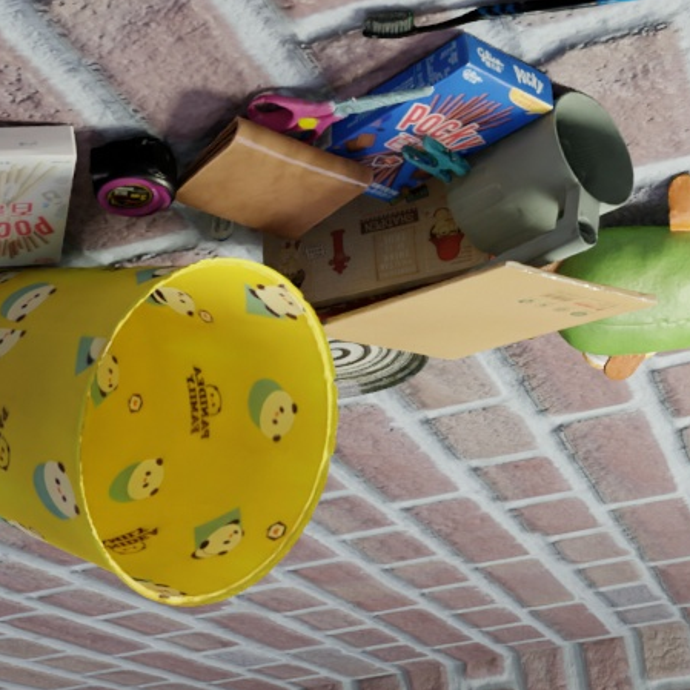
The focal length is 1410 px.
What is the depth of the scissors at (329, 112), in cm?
89.8
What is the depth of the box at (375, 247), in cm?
104.7
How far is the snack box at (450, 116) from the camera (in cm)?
93.4
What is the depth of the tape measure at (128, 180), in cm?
94.3
